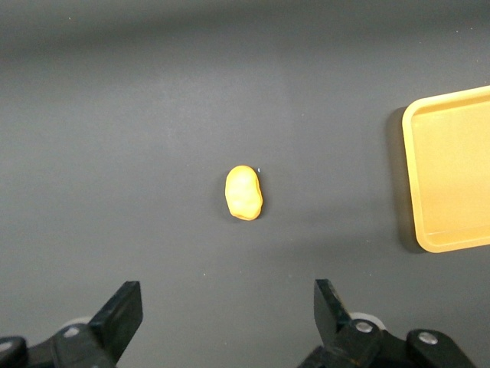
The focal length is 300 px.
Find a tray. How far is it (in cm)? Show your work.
Location: (446, 126)
Endpoints: (446, 94), (446, 251)
Span in pixels = 251 - 94 = 157 px
Physical span ≈ 26.2 cm
Depth = focal length · physical span / span in pixels = 300 · 26.2 / 157 = 50.1 cm
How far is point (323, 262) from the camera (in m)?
0.542
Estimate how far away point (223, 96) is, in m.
0.514
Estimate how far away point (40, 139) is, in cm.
53.1
